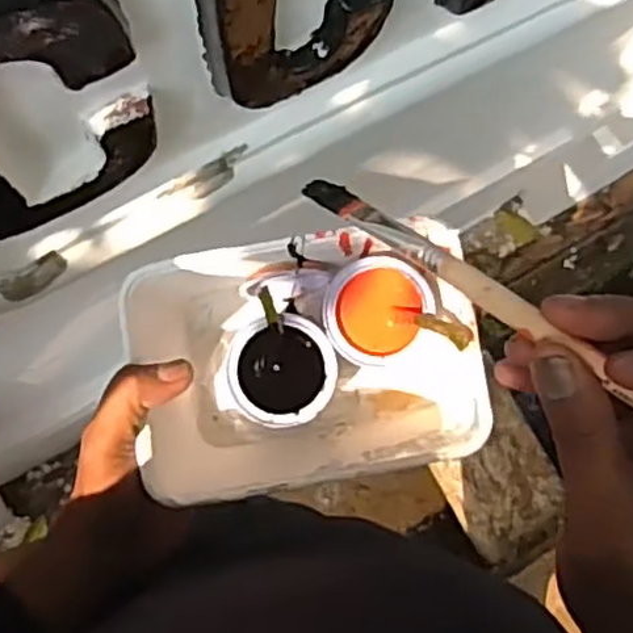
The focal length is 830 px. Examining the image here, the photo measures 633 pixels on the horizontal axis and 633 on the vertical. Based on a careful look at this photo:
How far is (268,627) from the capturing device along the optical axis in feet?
1.115

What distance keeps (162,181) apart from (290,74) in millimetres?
114

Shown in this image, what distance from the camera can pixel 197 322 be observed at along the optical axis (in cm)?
48.8

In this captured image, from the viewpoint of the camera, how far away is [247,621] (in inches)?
13.26

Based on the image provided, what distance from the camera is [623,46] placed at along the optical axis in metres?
0.888

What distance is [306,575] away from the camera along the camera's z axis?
349mm

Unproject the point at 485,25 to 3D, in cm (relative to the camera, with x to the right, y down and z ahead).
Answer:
(11.9, -20.5, 56.1)

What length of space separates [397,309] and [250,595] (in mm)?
163

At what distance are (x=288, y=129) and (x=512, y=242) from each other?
0.993 m

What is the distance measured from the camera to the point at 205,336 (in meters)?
0.492

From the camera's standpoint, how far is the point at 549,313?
294mm

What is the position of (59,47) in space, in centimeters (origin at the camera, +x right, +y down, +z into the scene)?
(-10.5, -11.1, 33.4)

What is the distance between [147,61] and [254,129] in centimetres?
13.5

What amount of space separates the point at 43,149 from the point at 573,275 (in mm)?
1249

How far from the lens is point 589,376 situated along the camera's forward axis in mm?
281

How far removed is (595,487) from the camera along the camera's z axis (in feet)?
0.930

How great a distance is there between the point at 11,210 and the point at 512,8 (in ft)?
1.177

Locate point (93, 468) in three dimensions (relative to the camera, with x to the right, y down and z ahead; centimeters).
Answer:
(-10.5, 7.0, 41.1)
